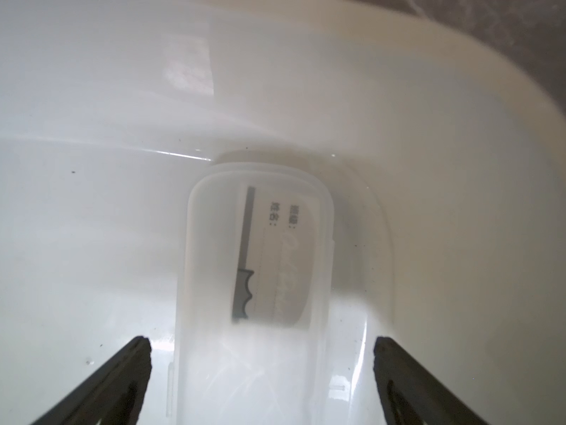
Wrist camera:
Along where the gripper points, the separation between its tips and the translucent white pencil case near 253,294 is 1.1in.
